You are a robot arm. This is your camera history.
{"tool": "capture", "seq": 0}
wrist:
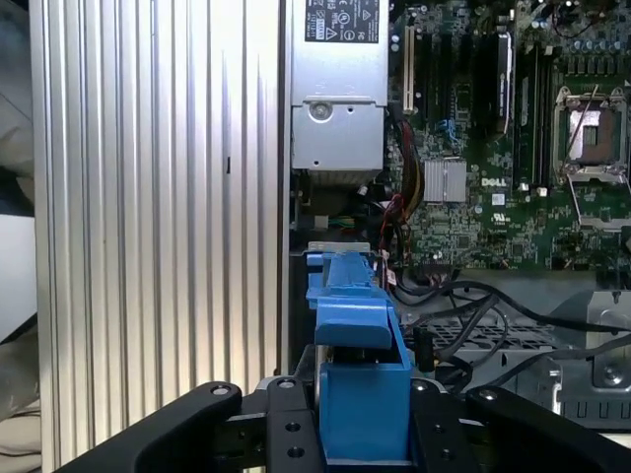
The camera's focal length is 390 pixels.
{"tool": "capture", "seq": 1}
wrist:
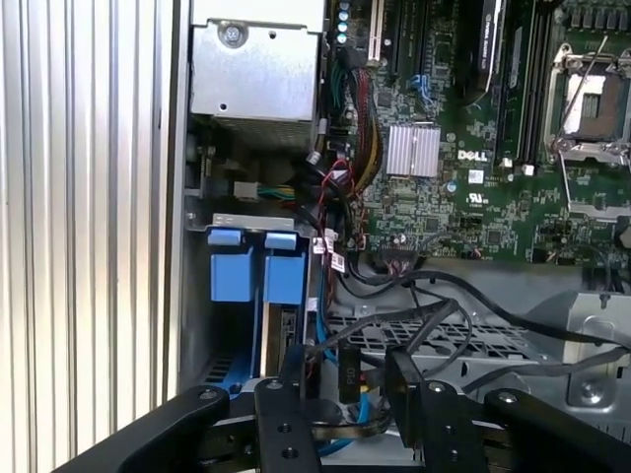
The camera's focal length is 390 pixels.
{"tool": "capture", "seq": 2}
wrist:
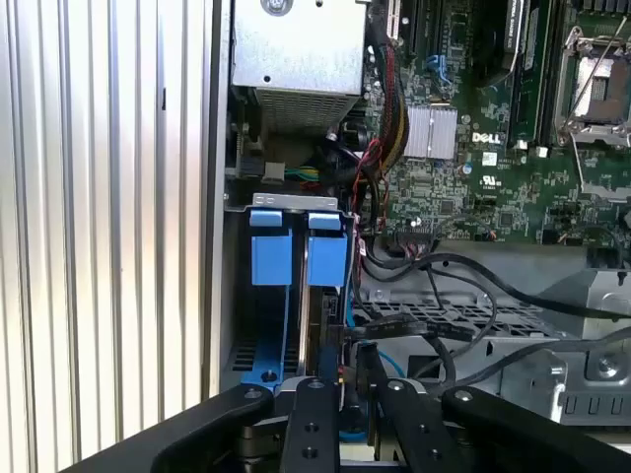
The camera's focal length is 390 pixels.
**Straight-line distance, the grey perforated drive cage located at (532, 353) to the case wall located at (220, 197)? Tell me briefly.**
Roughly 0.219 meters in a straight line.

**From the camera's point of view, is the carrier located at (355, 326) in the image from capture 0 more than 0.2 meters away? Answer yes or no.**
no

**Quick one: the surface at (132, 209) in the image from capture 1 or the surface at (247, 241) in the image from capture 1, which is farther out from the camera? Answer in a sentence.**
That's the surface at (132, 209) in the image from capture 1.

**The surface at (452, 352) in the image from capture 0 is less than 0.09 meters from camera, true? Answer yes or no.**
no

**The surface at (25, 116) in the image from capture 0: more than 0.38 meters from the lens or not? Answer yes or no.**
yes

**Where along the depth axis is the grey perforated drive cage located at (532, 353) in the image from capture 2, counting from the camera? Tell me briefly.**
About 0.252 meters.

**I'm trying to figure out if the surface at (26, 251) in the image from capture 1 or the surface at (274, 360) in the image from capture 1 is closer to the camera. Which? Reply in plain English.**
The surface at (274, 360) in the image from capture 1, I think.

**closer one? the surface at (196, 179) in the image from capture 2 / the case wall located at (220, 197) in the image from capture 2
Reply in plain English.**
The case wall located at (220, 197) in the image from capture 2.

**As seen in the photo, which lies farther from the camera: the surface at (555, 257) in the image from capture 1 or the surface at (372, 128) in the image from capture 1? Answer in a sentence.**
The farther one is the surface at (555, 257) in the image from capture 1.

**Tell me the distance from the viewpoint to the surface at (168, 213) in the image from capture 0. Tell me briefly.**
Depth: 0.431 meters.

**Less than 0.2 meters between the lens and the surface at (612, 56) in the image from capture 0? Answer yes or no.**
no

